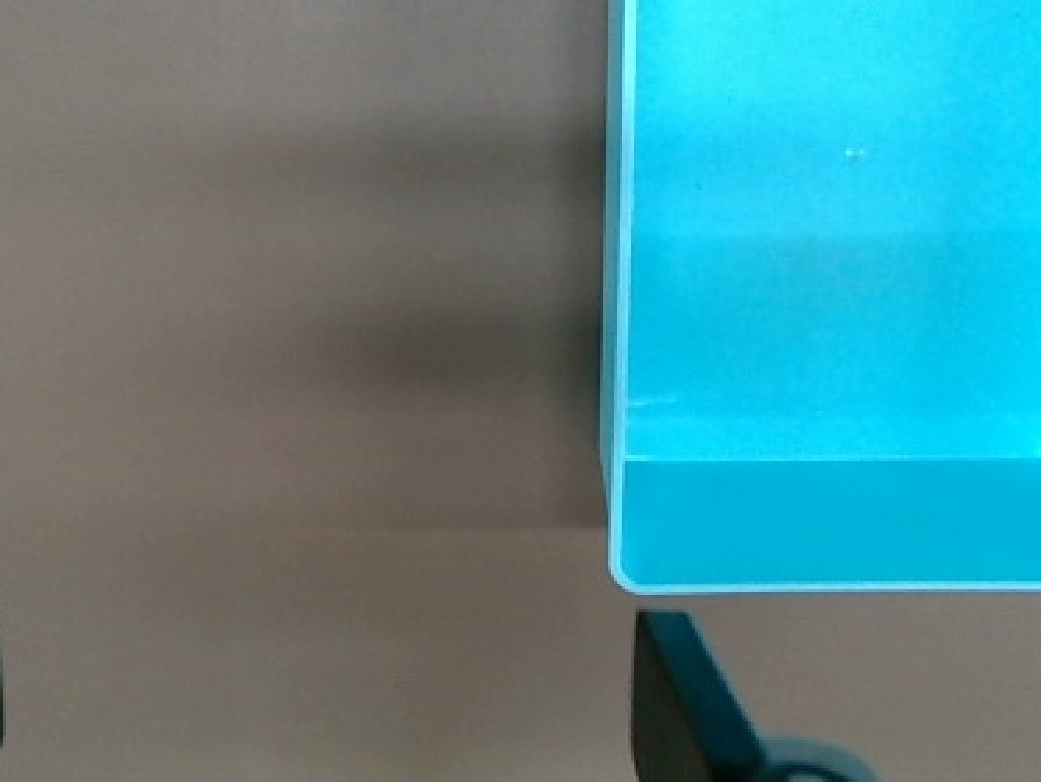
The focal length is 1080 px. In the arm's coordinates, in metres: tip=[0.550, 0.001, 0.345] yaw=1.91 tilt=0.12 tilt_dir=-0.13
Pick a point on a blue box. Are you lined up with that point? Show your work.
Blue box: pixel (944, 71)
Going straight down, the gripper lands at: (406, 208)
Offset right in the image ~ 0.240 m
Offset up in the image ~ 0.062 m
Image right, in the arm's axes = (cos(yaw), sin(yaw)) = (cos(1.91), sin(1.91)) = (-0.333, 0.943)
Image up, in the arm's axes = (-sin(yaw), cos(yaw)) = (-0.943, -0.333)
Move = offset right * image right + offset up * image up = 0.240 * (-0.333, 0.943) + 0.062 * (-0.943, -0.333) = (-0.138, 0.206) m
New position = tip + move = (0.550, 0.001) + (-0.138, 0.206) = (0.412, 0.207) m
Distance to move = sqrt((-0.138)**2 + 0.206**2) = 0.248 m
Lined up (within 0.02 m)? 0.248 >= 0.02, so no
